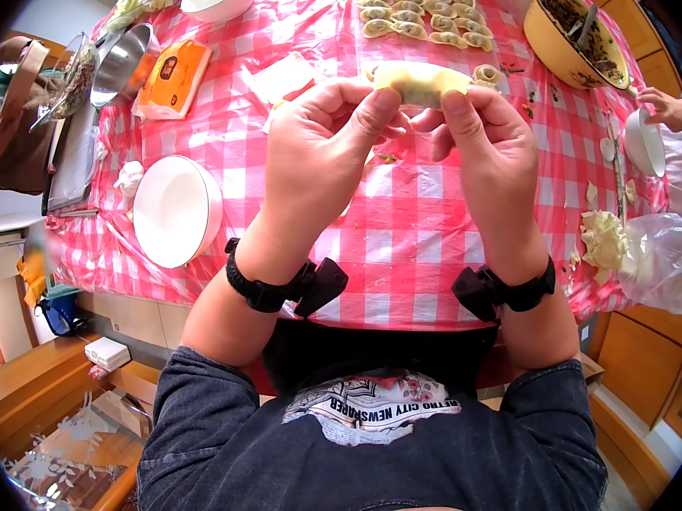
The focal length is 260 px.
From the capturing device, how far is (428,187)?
0.915 feet

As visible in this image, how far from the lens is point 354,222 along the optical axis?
29.2 centimetres

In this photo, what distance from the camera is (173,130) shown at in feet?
0.941

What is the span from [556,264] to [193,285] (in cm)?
51.7

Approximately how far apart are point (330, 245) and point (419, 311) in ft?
0.444

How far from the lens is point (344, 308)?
0.312 m

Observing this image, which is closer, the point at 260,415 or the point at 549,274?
the point at 549,274

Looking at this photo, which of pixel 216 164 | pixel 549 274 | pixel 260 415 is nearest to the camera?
pixel 549 274

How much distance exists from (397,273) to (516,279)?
13.8 centimetres

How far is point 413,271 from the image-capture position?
0.297m

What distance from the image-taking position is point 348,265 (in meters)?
0.304

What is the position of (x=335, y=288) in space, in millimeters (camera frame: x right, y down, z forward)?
(-5, 30, 239)

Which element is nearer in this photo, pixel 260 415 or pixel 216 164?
pixel 260 415

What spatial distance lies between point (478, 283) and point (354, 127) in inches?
6.96

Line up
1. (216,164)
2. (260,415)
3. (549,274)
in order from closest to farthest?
(549,274) < (260,415) < (216,164)

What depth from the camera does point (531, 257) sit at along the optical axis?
0.583 ft

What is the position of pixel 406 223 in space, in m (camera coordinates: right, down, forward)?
(0.074, -0.037, 0.290)

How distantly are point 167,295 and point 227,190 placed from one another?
0.192 metres

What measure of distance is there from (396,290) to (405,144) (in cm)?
17.1

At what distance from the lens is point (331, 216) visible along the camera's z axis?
0.178m

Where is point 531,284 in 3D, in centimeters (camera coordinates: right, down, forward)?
(17.8, 2.8, 19.7)

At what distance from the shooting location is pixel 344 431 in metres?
0.237
